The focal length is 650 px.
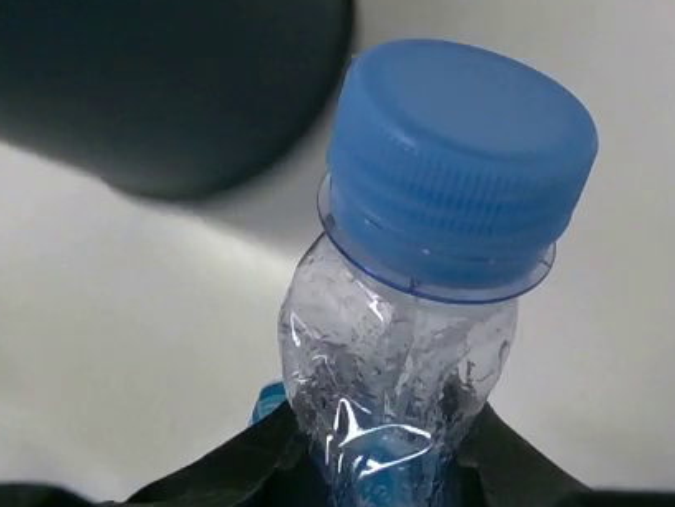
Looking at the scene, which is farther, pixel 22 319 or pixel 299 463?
pixel 22 319

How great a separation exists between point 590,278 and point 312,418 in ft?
0.993

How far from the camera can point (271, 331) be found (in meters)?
0.426

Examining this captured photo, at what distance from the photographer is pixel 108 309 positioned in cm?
46.9

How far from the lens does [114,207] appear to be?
0.480 m

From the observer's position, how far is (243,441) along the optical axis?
0.096 metres

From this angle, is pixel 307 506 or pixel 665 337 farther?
pixel 665 337

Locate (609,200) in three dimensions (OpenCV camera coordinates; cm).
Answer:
(16.1, -3.2, 37.0)

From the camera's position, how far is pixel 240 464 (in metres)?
0.087

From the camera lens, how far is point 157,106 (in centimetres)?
32.3

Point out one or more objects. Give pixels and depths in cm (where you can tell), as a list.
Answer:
- bin (124,48): 28.4 cm
- crumpled bottle (396,445)

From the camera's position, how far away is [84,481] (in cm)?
45.4

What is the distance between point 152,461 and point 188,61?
0.265 m

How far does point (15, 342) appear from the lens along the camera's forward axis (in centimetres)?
48.9

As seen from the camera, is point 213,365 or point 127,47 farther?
point 213,365

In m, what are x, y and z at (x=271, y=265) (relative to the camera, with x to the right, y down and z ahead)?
(-0.042, 0.008, 0.435)

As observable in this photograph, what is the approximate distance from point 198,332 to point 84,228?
4.68 inches

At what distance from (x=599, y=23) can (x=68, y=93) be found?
0.986ft
